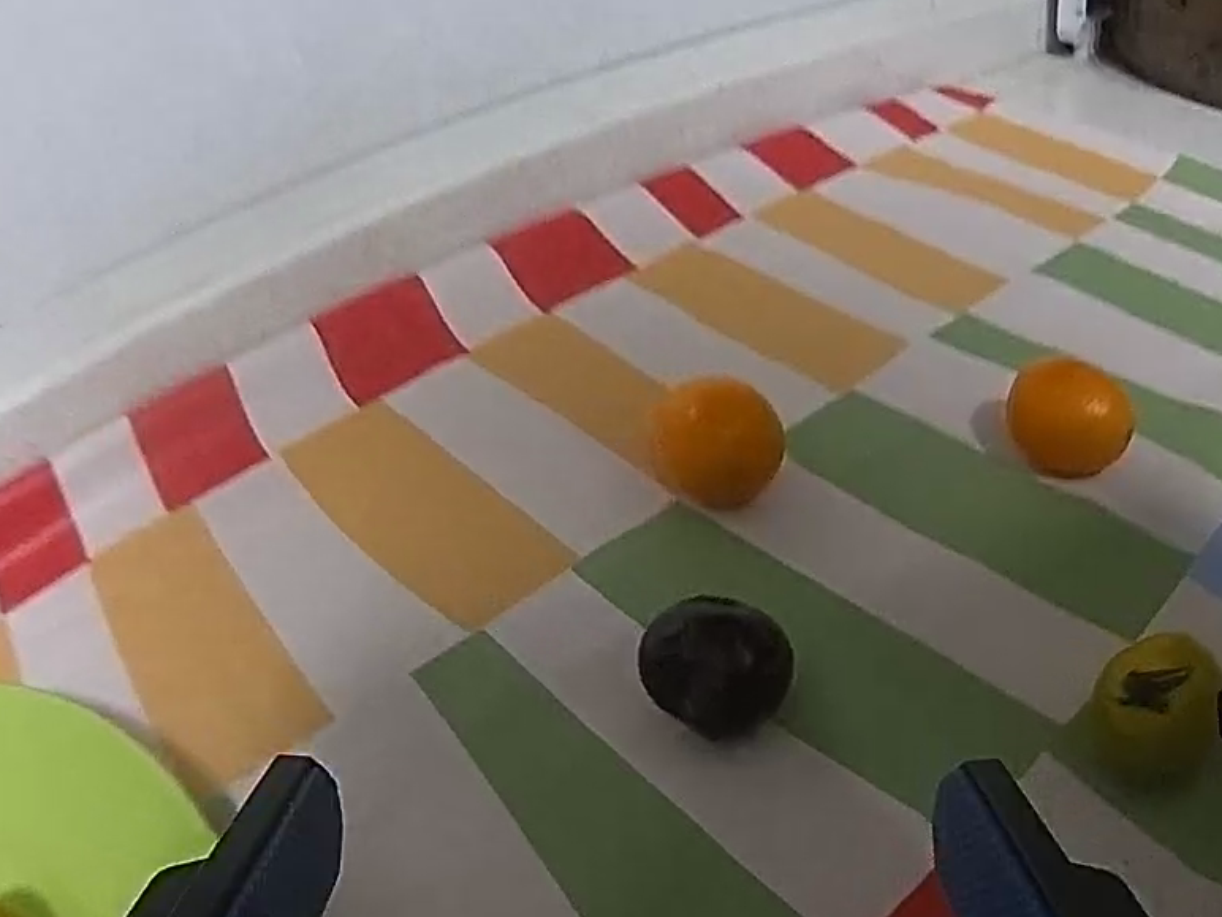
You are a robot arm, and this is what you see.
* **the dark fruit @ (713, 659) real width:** 0.03 meters
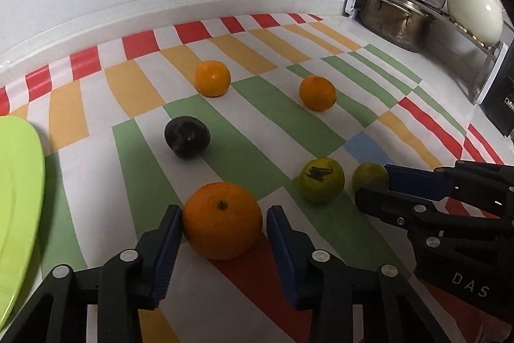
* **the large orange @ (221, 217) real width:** 0.04 meters
